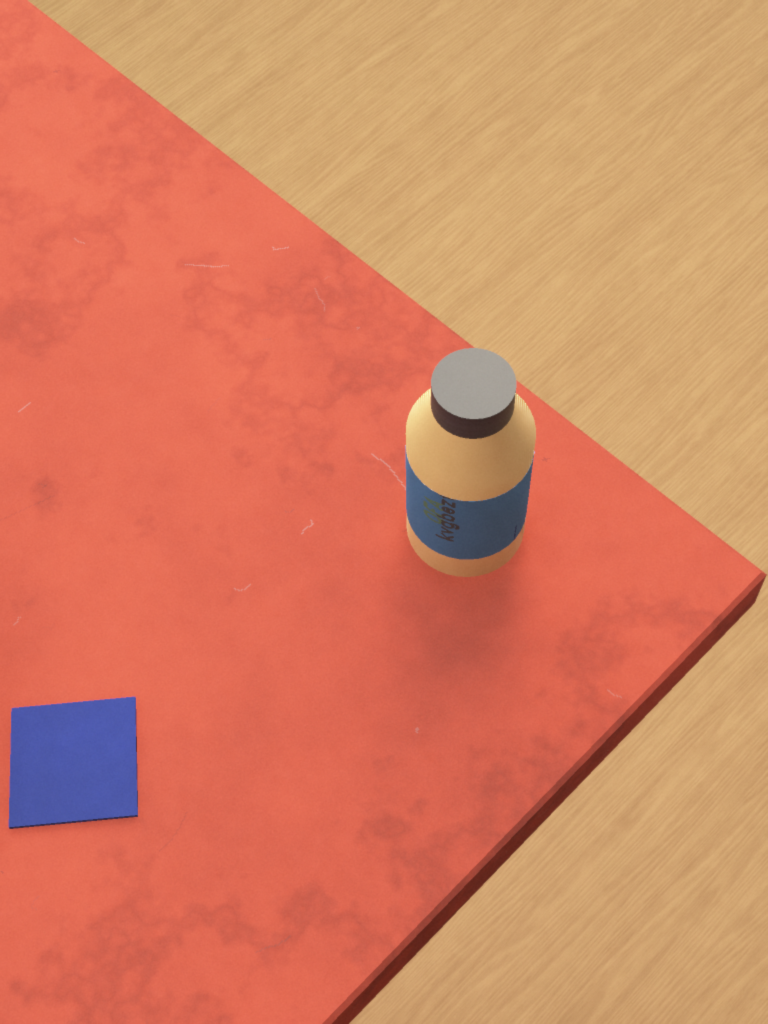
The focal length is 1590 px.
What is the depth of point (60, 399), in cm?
67.9
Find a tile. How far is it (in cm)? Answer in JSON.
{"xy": [73, 762], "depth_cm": 59.6}
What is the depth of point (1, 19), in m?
0.79
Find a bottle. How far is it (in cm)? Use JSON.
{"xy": [469, 465], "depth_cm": 56.7}
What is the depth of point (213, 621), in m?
0.63
